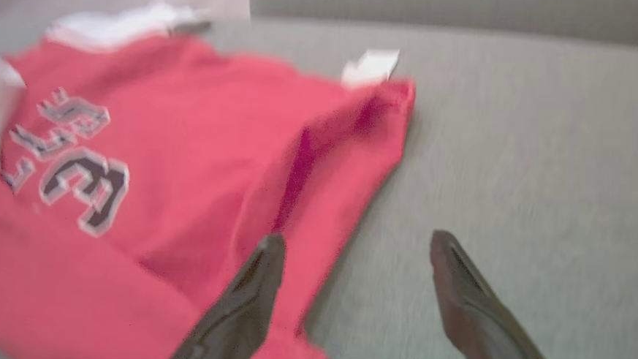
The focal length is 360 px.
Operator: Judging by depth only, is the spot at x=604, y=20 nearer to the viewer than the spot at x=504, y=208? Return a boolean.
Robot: False
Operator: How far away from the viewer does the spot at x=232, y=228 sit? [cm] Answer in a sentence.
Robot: That's 21.3cm.
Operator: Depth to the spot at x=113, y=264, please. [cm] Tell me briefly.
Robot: About 20.6cm from the camera.
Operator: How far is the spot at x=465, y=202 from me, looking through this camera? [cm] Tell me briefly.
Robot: Depth: 19.5cm.
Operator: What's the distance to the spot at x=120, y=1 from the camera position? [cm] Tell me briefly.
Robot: Around 143.8cm.
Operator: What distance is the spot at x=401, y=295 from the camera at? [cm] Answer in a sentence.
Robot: It's about 16.9cm away.
